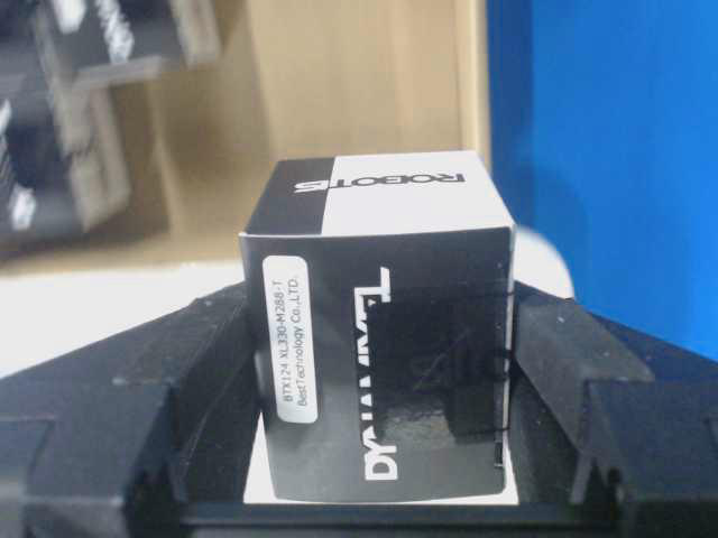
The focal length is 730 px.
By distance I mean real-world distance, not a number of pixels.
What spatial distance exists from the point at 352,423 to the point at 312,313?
0.025 m

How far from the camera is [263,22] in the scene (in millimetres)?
321

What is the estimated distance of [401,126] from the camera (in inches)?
13.04

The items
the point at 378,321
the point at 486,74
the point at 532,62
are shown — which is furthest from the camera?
the point at 532,62

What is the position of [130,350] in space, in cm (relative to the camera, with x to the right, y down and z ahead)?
(-3.2, 1.1, 10.6)

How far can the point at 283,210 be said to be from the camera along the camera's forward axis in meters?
0.144

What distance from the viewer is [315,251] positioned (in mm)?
130

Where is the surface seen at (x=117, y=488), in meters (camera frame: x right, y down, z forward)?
(-0.026, 0.023, 0.081)

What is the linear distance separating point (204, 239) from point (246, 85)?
7.6cm

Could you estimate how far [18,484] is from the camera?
82 millimetres

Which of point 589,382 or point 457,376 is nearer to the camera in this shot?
point 589,382

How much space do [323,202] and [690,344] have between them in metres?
0.276

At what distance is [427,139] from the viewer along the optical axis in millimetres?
332

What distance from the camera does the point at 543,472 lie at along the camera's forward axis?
0.120m

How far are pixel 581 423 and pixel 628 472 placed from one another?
0.049 ft

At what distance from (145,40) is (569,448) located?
0.226 metres

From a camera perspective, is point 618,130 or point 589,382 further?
point 618,130

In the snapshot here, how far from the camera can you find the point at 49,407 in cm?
8.7

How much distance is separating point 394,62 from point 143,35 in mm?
106

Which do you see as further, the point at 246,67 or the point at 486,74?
the point at 246,67

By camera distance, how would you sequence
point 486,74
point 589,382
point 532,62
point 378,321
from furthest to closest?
point 532,62 > point 486,74 > point 378,321 > point 589,382

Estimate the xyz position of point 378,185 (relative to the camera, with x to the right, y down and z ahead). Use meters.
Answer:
(0.005, -0.019, 0.156)

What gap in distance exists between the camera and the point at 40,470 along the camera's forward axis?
0.082 m
